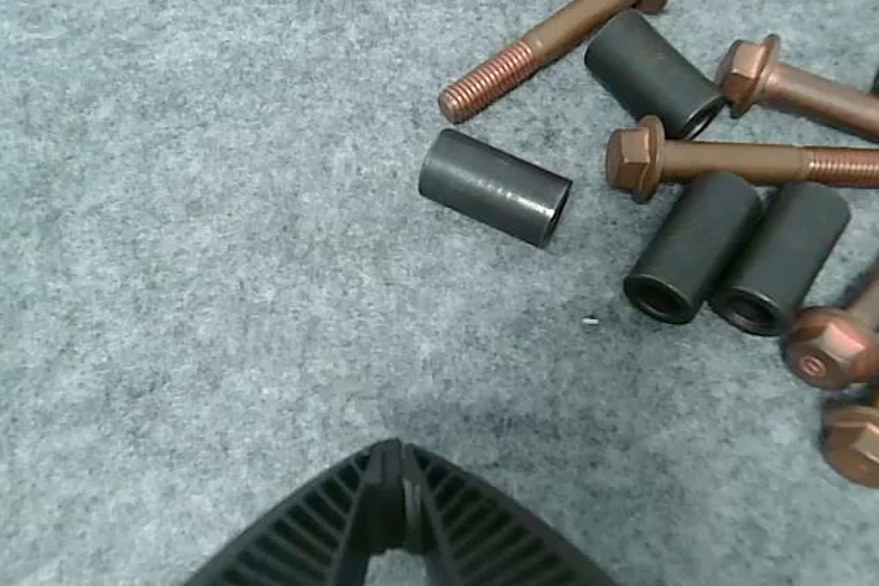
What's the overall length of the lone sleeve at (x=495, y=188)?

1.4 inches

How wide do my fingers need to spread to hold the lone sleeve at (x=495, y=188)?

0.7 inches

